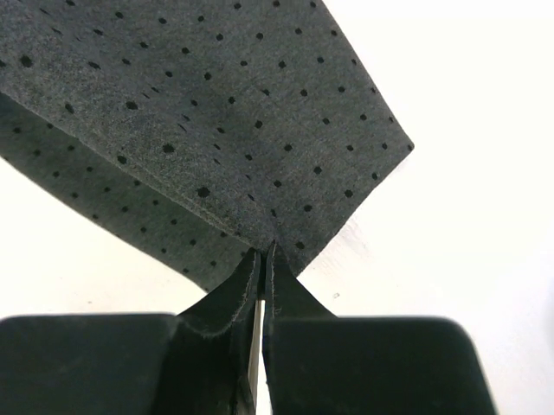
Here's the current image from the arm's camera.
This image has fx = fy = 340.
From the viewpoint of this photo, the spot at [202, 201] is 14.2 cm away.
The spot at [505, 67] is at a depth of 22.7 cm.
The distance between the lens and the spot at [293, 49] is 20.9 cm.
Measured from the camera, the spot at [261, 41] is 20.7 cm away.
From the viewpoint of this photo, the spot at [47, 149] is 20.5 cm away.
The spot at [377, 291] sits 26.1 cm from the camera.
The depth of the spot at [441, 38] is 22.6 cm.
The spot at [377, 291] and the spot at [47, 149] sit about 24.5 cm from each other.
